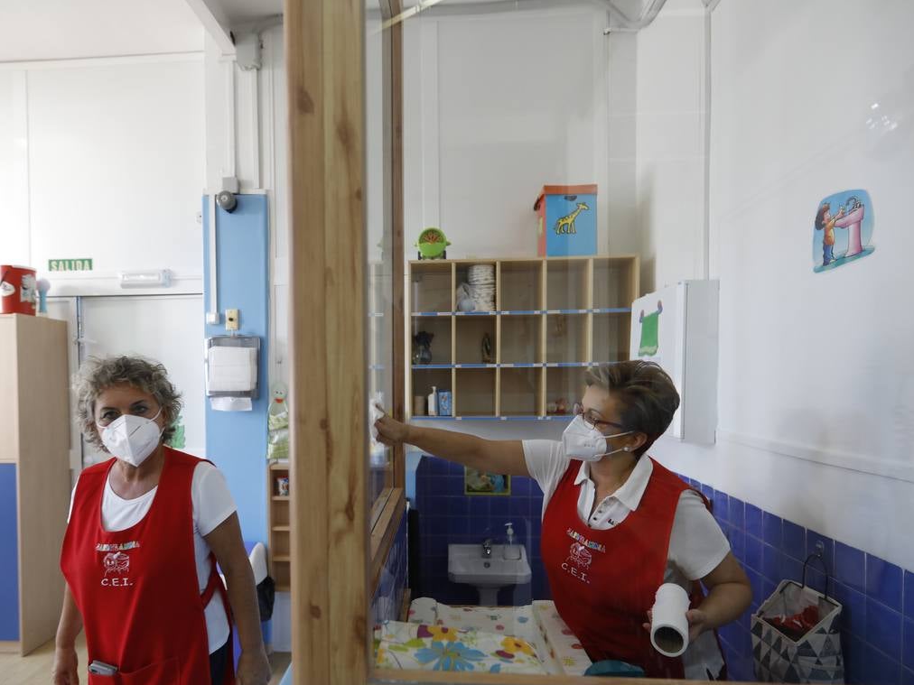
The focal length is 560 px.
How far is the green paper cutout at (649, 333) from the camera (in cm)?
155.8
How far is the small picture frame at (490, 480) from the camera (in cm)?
164.6
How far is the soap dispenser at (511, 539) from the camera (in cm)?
160.5
